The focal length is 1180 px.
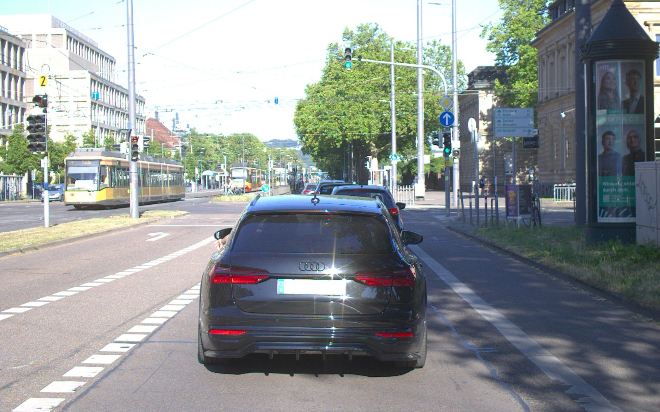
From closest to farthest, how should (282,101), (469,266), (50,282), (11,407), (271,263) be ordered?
1. (11,407)
2. (271,263)
3. (50,282)
4. (469,266)
5. (282,101)

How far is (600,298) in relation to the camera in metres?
16.2

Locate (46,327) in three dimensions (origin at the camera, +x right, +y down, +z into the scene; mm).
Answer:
(-2917, 1299, 12217)

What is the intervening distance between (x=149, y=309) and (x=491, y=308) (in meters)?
4.24

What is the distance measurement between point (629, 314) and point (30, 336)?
721 centimetres

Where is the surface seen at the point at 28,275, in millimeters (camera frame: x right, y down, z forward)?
(-4739, 1155, 18664)

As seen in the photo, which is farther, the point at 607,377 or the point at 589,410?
the point at 607,377

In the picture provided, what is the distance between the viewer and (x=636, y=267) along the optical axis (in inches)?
733

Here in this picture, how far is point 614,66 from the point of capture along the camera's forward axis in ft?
81.1

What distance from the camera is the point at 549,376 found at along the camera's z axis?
9.68 metres

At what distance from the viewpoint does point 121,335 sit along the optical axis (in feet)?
38.5

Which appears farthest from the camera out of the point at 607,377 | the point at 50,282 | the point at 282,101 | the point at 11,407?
the point at 282,101

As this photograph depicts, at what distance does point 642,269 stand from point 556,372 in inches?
366

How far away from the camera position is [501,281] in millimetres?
18562

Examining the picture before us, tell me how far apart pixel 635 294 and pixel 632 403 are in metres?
6.91

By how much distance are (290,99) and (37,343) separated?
47.8 metres

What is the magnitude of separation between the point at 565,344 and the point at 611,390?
2461mm

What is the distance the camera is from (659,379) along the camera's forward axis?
9.52 metres

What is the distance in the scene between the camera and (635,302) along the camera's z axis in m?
14.9

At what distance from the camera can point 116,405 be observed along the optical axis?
8.17 meters

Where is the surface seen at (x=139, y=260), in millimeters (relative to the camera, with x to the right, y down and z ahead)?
(-3559, 1101, 22273)

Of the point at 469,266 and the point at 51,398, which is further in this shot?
the point at 469,266

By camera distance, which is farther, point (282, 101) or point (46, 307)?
point (282, 101)
